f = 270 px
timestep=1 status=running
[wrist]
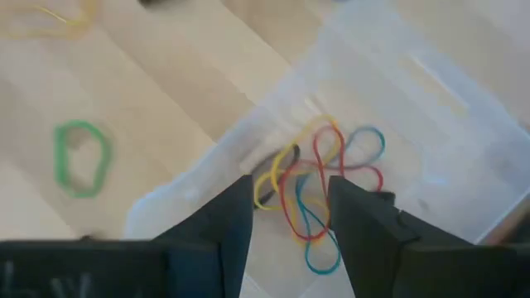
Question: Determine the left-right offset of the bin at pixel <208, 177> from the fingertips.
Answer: left 5.8 centimetres

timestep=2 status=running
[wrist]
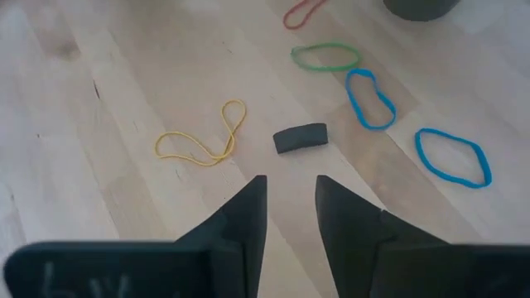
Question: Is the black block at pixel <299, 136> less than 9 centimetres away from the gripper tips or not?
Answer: nope

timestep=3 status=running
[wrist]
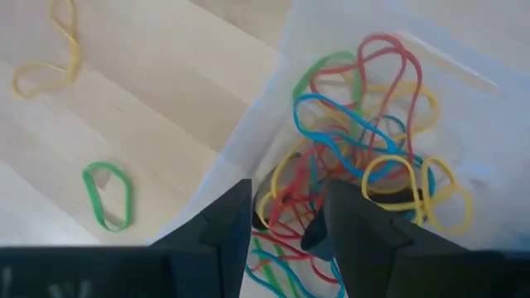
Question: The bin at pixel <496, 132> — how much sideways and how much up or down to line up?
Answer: right 13.5 centimetres, up 0.6 centimetres

